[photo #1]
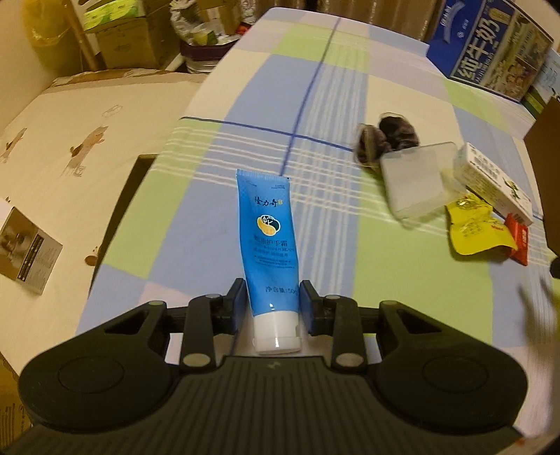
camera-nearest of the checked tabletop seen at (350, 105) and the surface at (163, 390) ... surface at (163, 390)
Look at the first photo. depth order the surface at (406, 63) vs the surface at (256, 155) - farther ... surface at (406, 63)
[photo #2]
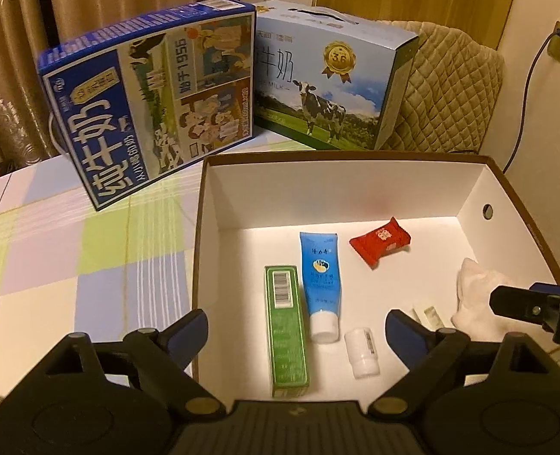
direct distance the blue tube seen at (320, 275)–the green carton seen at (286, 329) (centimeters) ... 10.2
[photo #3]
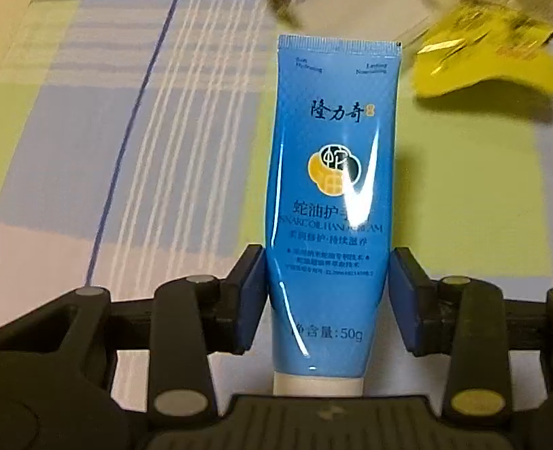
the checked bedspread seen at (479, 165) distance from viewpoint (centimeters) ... 23.9
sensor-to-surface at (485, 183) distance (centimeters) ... 23.5
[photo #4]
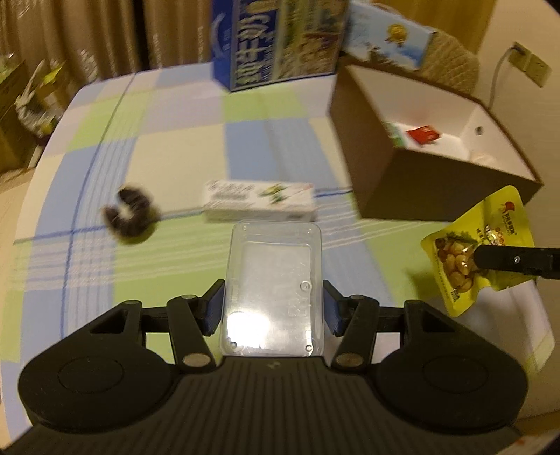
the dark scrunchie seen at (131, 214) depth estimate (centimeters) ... 26.5
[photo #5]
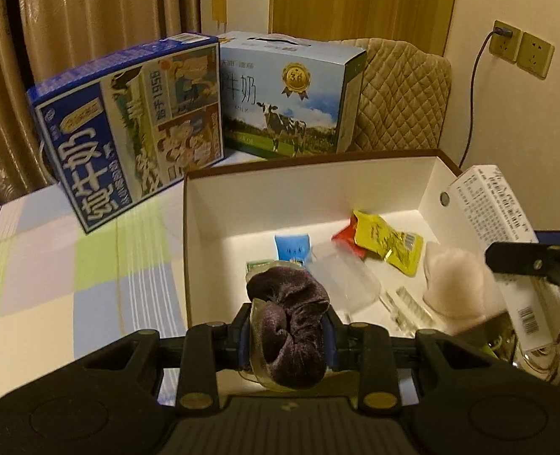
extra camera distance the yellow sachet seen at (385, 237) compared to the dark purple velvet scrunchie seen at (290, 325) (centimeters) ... 27.3
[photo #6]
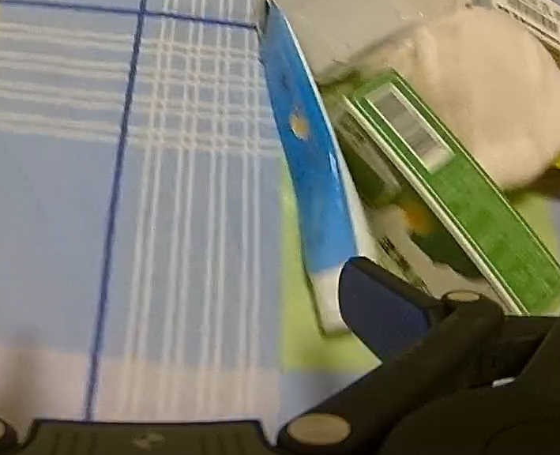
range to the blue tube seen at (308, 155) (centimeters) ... 24.5
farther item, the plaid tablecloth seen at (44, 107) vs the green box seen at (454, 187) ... plaid tablecloth
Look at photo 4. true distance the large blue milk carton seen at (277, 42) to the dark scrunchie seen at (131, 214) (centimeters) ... 40.7
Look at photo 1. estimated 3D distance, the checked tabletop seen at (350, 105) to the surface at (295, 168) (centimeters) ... 12.5
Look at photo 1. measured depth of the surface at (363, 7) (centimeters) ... 97.5
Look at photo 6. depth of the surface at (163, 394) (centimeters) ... 22.1
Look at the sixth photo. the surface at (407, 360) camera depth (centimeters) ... 8.4
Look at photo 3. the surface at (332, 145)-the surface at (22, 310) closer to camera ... surface at (332, 145)
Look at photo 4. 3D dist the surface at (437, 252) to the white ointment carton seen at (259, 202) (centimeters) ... 19.2
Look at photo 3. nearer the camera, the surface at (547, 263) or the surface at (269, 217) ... surface at (269, 217)
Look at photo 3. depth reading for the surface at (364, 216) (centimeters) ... 15.5
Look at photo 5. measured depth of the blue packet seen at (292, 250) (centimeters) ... 40.9
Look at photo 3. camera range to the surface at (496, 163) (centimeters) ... 23.8
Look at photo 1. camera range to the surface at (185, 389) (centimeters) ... 4.9
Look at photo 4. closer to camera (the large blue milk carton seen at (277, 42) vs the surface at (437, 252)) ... surface at (437, 252)
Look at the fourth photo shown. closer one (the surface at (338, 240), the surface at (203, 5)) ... surface at (338, 240)
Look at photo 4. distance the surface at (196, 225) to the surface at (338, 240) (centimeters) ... 16.6
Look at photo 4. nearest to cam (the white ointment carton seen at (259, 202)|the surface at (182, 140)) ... white ointment carton seen at (259, 202)
